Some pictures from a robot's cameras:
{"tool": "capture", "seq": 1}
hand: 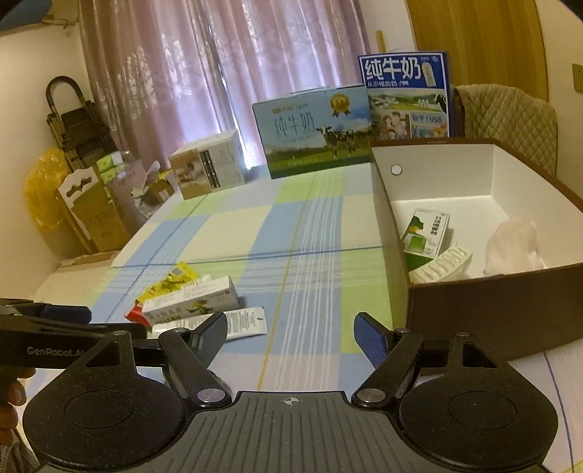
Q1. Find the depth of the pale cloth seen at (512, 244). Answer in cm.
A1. 24.8

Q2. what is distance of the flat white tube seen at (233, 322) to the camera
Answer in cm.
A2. 30.6

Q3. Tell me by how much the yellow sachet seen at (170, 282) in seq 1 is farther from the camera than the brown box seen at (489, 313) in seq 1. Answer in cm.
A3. 23.5

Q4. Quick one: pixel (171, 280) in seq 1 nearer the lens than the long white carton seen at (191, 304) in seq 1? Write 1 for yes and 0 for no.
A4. 0

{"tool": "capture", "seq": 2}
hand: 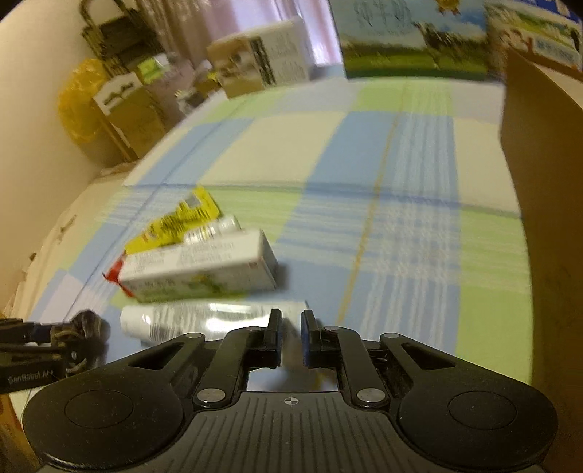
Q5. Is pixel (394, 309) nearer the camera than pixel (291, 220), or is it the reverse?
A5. pixel (394, 309)

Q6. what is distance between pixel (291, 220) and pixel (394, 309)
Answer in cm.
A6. 11.5

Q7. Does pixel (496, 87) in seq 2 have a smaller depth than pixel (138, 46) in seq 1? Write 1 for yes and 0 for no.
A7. 1

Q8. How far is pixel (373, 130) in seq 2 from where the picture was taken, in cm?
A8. 28.7

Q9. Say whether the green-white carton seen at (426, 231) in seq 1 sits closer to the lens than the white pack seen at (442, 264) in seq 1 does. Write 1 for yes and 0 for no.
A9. 0

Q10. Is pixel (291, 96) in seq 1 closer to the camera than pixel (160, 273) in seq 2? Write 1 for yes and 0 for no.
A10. 0

